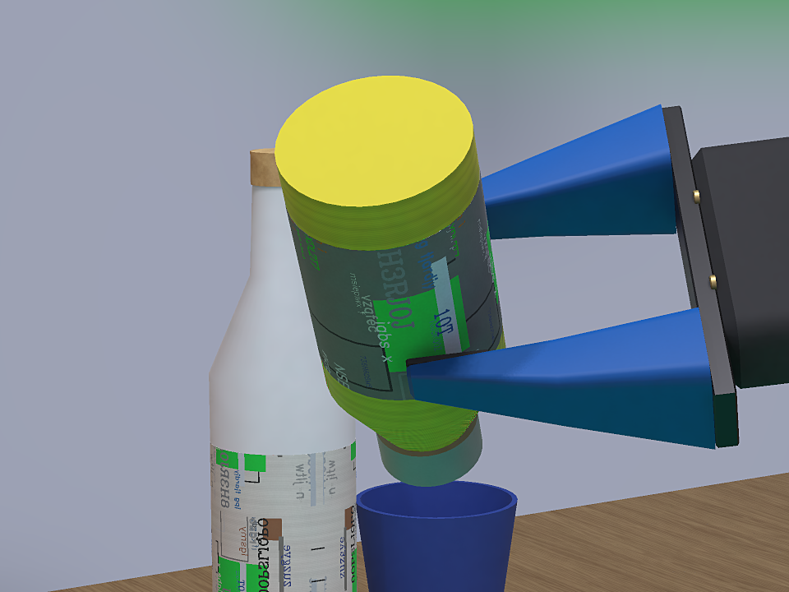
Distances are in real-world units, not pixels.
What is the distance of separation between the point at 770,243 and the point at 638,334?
0.047 metres

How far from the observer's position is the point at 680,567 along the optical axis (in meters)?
4.994

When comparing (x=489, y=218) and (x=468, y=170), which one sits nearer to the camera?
(x=468, y=170)

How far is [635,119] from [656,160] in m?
0.018

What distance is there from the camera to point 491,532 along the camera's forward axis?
1264mm

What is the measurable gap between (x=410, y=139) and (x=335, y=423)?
1.965 feet

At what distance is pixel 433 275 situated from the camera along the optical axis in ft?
1.945

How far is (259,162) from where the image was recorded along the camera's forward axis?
117.1 cm

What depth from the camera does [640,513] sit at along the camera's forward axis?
5470 mm

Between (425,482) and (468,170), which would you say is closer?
(468,170)

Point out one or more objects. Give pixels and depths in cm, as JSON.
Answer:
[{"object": "bottle", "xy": [393, 258], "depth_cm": 58.5}]

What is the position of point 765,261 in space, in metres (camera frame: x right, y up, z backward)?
(0.097, 0.009, -0.606)

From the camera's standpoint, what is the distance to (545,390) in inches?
23.35

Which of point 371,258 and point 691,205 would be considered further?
point 691,205

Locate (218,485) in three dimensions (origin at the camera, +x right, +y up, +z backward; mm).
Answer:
(-91, -98, -1188)

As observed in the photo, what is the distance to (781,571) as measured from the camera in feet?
16.263

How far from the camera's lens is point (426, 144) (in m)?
0.587

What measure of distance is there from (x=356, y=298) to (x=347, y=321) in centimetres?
1.0
